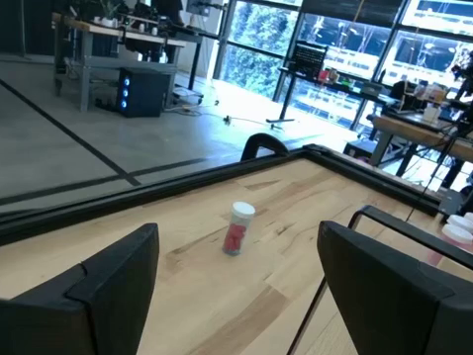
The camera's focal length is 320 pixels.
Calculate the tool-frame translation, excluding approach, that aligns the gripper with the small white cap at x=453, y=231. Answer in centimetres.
27.2 centimetres right; 12.5 centimetres down.
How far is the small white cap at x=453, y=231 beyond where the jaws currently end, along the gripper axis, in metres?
0.229 metres.
